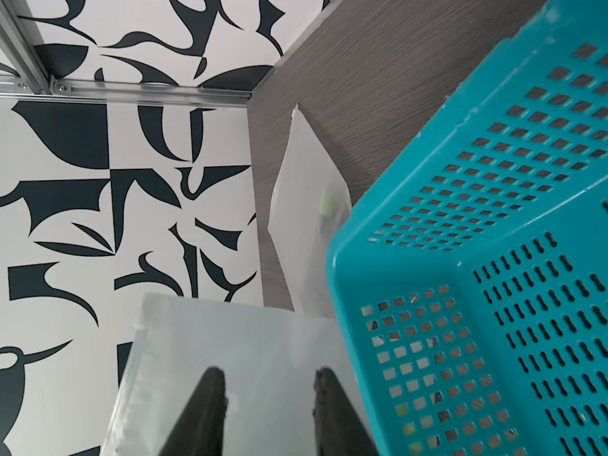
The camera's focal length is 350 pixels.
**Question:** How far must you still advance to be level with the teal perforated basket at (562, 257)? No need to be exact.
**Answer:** 5 in

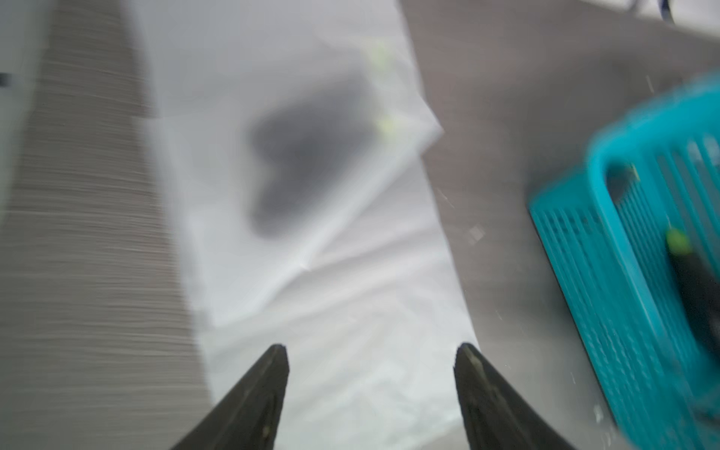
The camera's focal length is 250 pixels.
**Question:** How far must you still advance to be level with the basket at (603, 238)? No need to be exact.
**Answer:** 5 in

